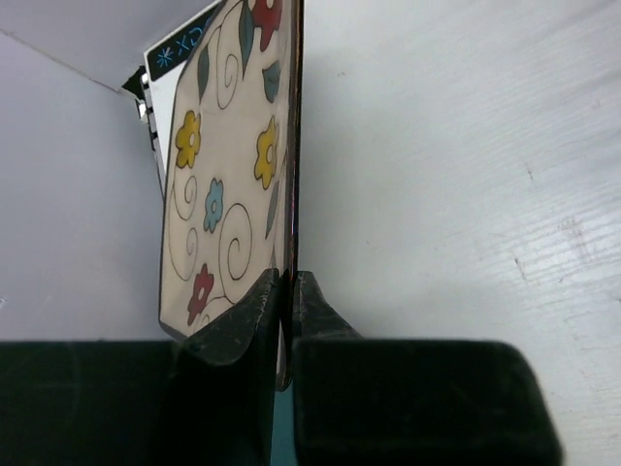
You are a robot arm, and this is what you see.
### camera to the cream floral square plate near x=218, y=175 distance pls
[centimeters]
22

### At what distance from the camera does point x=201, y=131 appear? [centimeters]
25

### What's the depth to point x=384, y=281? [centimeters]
24

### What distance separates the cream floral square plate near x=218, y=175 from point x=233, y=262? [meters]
0.06

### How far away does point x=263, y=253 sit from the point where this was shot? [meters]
0.18

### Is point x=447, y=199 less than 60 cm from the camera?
Yes.

